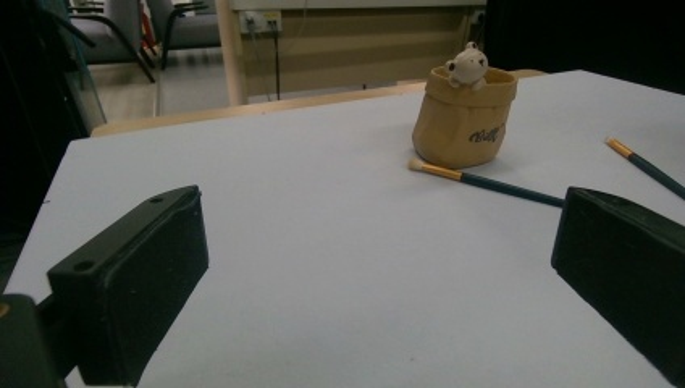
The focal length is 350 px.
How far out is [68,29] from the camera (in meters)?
1.14

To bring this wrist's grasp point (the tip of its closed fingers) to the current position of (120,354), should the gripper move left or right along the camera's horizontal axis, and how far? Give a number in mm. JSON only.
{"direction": "left", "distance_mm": 48}

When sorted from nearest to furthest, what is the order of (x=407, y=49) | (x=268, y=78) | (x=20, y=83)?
1. (x=20, y=83)
2. (x=268, y=78)
3. (x=407, y=49)

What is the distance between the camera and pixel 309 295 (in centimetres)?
19.7

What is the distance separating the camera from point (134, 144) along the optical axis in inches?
13.85

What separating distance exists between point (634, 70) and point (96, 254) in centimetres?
133.5

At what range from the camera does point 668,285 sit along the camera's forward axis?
0.210ft

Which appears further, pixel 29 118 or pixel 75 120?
pixel 75 120

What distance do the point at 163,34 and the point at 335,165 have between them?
149.40 inches

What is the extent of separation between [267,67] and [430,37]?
871mm

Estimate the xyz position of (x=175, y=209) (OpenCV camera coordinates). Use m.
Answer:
(-0.037, 0.003, 0.079)

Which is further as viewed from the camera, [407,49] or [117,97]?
[117,97]

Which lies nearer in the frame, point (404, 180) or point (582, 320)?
point (582, 320)

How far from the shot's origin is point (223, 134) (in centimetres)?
37.6

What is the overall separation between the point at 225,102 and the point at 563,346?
103.79 inches

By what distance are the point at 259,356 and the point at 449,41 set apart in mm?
2020

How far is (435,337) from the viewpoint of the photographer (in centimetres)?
17.6

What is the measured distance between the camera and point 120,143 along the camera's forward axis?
1.159 ft

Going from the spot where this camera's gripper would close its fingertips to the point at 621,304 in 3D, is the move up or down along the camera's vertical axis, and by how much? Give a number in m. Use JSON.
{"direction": "down", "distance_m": 0.021}

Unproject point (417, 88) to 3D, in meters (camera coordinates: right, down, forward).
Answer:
(0.131, -0.184, 0.607)

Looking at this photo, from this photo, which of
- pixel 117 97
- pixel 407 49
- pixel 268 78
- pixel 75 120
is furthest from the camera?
pixel 117 97

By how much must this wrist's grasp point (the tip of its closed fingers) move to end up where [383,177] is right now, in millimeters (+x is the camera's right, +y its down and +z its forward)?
(27, -17, 195)

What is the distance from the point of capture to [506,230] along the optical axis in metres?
0.25

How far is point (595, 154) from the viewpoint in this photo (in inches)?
13.98

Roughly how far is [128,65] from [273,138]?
12.311 feet

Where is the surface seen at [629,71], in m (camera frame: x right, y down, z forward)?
(0.834, -0.355, 1.009)

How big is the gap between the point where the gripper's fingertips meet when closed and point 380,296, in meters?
0.10
